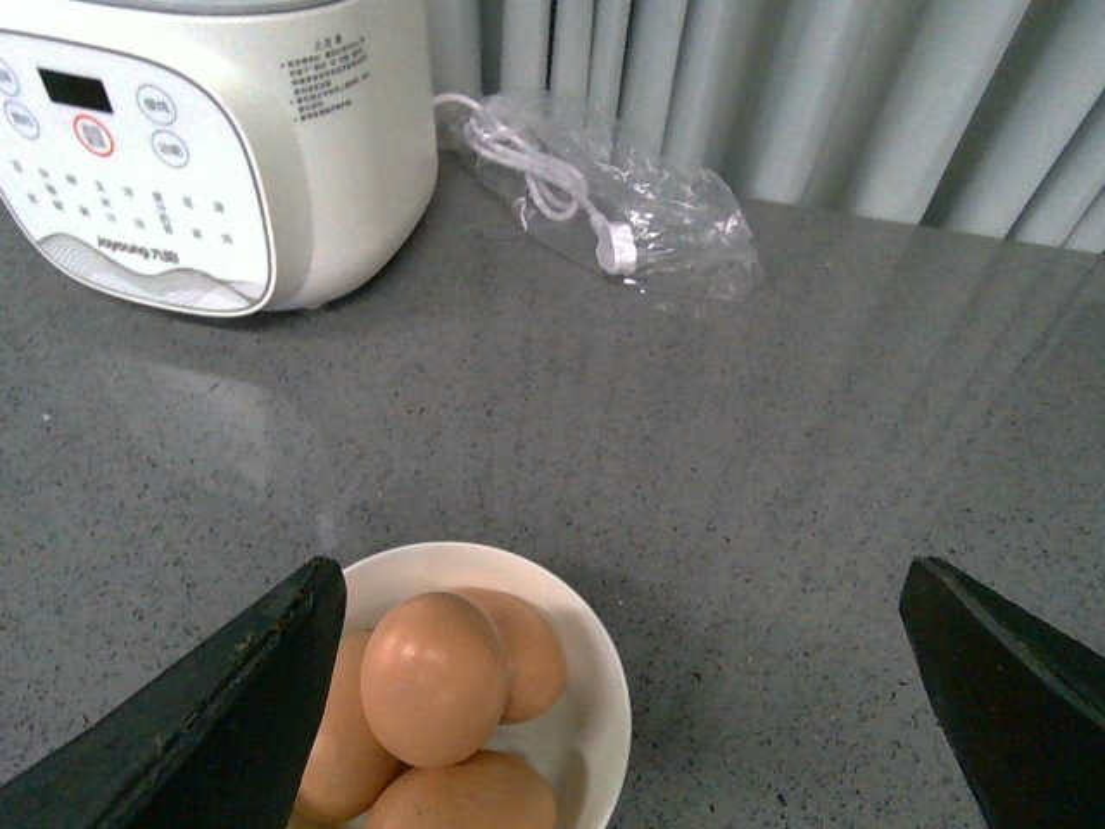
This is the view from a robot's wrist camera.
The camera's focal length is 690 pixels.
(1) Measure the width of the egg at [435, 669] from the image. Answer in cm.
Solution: about 4.1 cm
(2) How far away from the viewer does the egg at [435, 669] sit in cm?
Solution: about 18.6 cm
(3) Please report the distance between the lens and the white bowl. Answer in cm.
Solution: about 22.9 cm
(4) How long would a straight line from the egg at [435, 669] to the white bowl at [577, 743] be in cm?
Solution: about 7.1 cm
